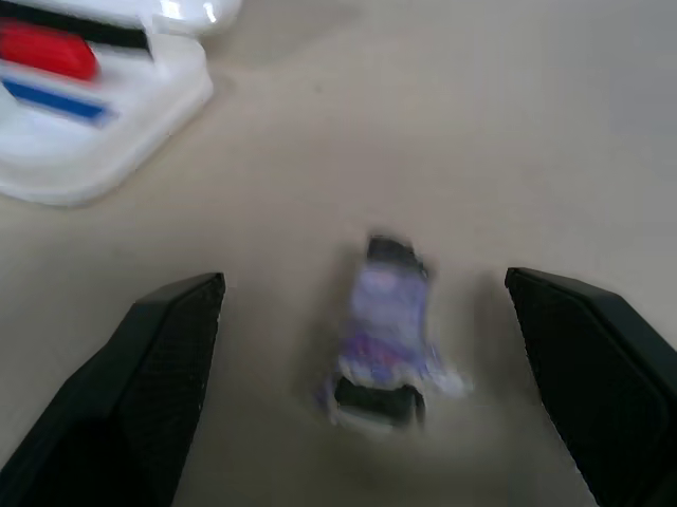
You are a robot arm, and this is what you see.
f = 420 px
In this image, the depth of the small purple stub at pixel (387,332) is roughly 95 mm.
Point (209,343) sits 85 mm from the camera.
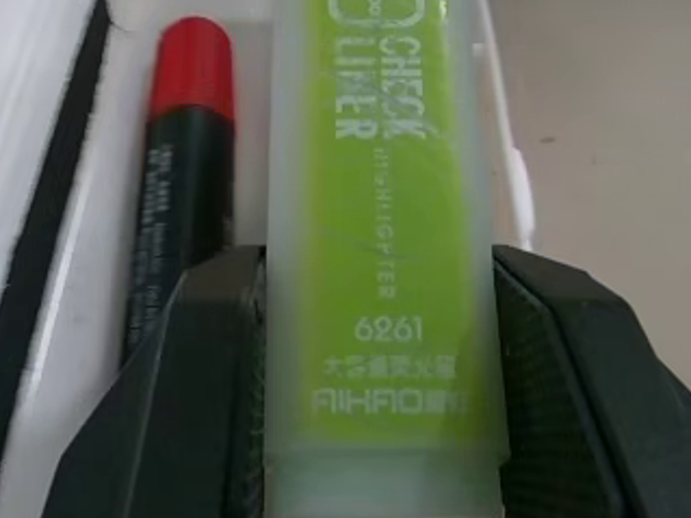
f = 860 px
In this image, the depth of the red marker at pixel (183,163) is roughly 152 mm.
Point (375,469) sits 82 mm from the camera.
